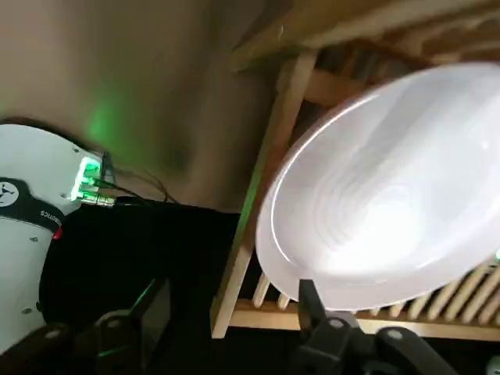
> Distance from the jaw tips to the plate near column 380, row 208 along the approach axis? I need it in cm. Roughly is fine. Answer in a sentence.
The remaining forward travel before the fingers are even with the plate near column 380, row 208 is 6 centimeters.
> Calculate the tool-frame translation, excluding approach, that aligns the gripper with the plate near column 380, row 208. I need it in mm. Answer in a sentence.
To center the plate near column 380, row 208 on the tool axis, the gripper moves 96 millimeters to the right and 32 millimeters up.
